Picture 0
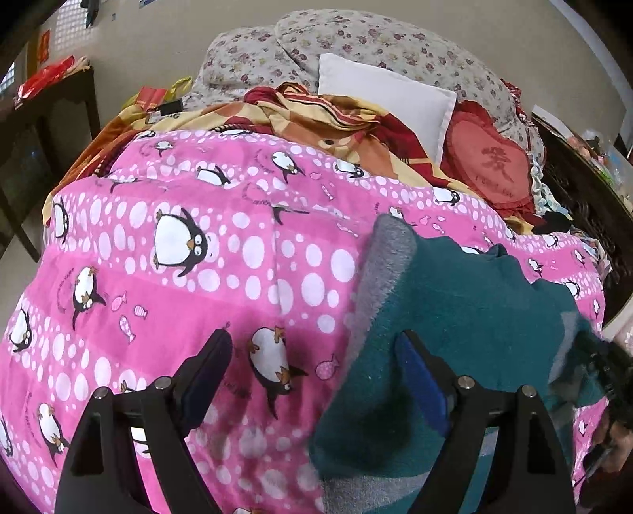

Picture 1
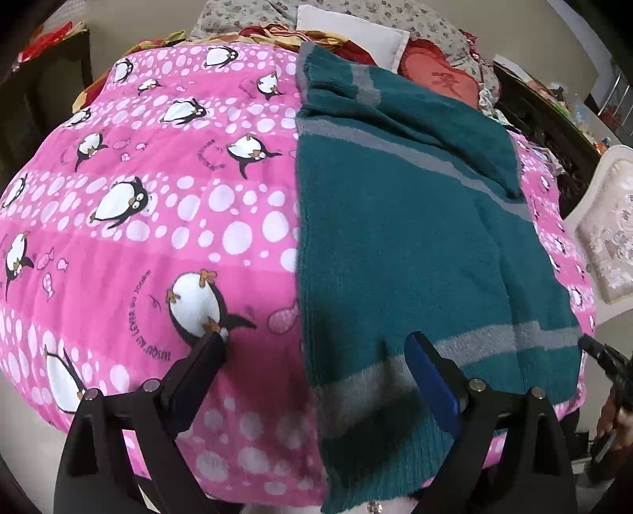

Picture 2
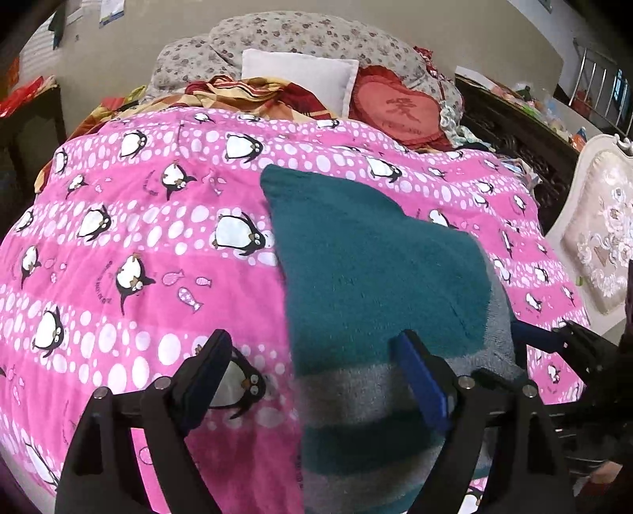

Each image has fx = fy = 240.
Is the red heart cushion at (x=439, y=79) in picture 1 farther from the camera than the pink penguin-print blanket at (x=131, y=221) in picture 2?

yes

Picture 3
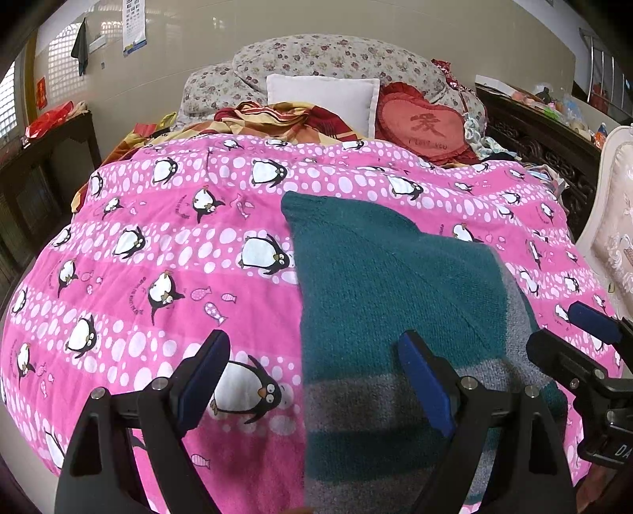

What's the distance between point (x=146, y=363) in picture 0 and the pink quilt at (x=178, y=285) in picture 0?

around 6.7 centimeters

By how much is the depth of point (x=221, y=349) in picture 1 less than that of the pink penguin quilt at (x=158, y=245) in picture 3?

13.8 centimeters

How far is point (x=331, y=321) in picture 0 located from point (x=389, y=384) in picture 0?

around 6.5 centimeters

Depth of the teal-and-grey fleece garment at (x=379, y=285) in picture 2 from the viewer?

around 14.8 centimeters

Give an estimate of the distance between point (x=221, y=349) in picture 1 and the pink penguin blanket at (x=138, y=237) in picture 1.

around 9.4 centimeters

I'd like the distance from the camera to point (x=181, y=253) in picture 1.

around 13.0 centimeters

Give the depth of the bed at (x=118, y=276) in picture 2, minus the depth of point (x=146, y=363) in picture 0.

3.0 centimeters

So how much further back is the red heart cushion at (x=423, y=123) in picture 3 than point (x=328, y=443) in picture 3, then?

around 58.8 centimeters

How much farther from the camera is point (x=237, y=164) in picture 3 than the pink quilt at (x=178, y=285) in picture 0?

15.2 centimeters

